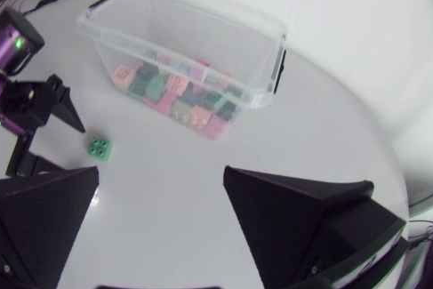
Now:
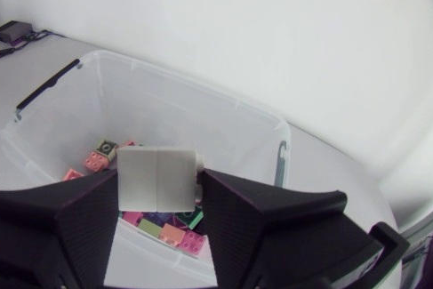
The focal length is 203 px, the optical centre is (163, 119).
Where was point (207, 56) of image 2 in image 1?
out of view
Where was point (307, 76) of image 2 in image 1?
[317, 17]
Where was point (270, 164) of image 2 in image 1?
[275, 53]
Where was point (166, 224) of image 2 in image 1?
[195, 105]
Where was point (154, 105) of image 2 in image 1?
[189, 16]
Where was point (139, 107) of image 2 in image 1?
[177, 19]
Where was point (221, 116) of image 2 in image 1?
[238, 22]
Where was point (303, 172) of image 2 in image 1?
[315, 98]
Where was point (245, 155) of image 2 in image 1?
[259, 55]
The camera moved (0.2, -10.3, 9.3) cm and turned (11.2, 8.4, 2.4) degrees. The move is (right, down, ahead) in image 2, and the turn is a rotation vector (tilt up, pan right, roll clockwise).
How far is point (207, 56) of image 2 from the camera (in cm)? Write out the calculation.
Match in image 1: out of view, so can't triangulate
Depth by eye ≈ 48.3 cm
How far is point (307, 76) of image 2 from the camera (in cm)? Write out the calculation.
Match in image 1: (317, 17)
Lens distortion: too large to triangulate
Depth by eye ≈ 37.3 cm
